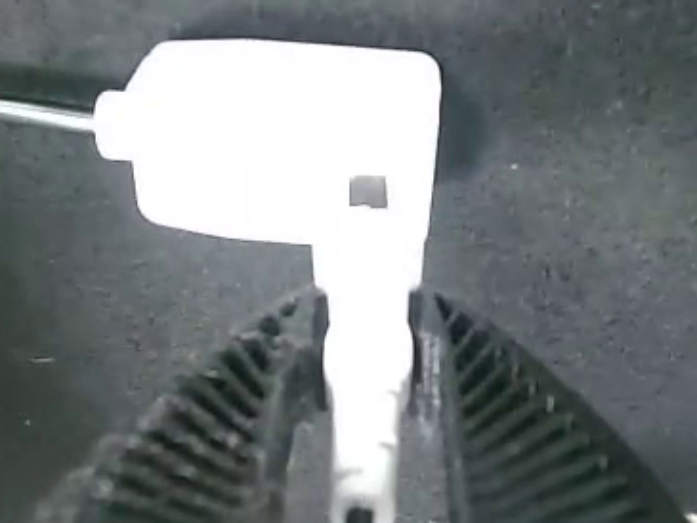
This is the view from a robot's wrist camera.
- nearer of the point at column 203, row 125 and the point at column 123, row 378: point at column 203, row 125
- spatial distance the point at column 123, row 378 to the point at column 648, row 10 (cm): 13.5
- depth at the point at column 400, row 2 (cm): 14.0
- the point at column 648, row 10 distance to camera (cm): 13.5
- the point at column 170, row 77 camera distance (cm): 14.3
